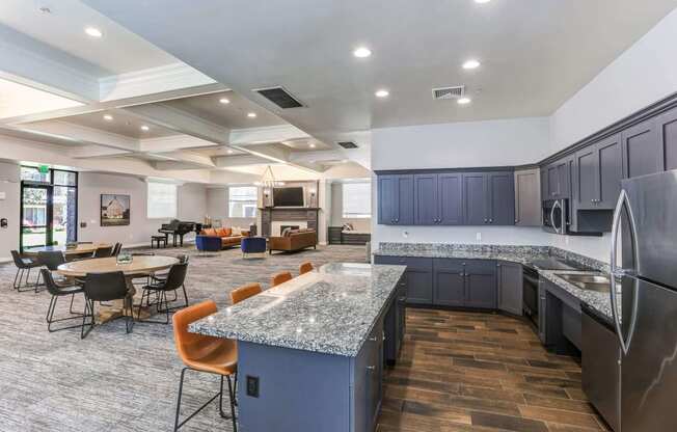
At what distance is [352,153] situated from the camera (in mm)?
8695

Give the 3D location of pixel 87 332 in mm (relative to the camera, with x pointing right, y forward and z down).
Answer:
(-3070, 4086, 1430)

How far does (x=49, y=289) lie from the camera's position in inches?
164

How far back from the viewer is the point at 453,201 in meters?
5.27

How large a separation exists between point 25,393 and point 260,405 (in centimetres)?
248

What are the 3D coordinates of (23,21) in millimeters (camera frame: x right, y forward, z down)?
(-3248, 3439, -2006)

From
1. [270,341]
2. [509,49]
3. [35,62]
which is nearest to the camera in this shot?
[270,341]

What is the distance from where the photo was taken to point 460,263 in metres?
4.91

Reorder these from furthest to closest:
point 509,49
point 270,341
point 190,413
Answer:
point 509,49 > point 190,413 > point 270,341

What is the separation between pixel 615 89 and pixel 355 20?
2.67 m

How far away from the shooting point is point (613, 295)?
76.3 inches

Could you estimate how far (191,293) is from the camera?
6.16m

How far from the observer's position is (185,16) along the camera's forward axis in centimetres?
245

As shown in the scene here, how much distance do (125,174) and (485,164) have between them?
1252cm

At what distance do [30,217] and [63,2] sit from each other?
33.2 feet

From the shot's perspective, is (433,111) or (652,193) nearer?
(652,193)

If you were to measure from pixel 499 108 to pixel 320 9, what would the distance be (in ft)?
10.7

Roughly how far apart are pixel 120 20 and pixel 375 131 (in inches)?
159

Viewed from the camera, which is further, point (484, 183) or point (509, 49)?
point (484, 183)

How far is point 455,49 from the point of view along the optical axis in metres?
2.96

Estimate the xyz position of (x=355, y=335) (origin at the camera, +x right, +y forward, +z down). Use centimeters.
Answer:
(8, 162, 58)

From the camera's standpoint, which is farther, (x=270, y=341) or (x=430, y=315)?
(x=430, y=315)

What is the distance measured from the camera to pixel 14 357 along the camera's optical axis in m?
3.41
